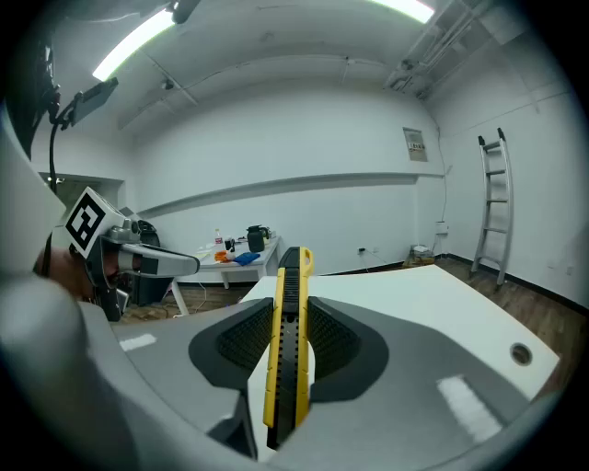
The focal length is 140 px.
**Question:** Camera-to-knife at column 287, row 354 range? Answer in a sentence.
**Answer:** In this image, the depth of the knife at column 287, row 354 is roughly 9 centimeters.

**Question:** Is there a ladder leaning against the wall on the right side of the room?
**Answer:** Yes, a ladder is leaning against the wall on the right.

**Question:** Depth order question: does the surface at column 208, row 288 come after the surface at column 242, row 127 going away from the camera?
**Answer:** Yes

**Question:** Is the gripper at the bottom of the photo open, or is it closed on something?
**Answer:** The gripper is closed on a yellow and black utility knife.

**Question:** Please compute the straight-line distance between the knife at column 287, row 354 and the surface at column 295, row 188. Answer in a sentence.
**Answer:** The vector from the knife at column 287, row 354 to the surface at column 295, row 188 has a length of 185 centimeters.

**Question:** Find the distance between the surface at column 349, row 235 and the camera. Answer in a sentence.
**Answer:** The surface at column 349, row 235 lies at roughly 188 centimeters from the camera.

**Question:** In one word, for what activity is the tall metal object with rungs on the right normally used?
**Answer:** Climbing

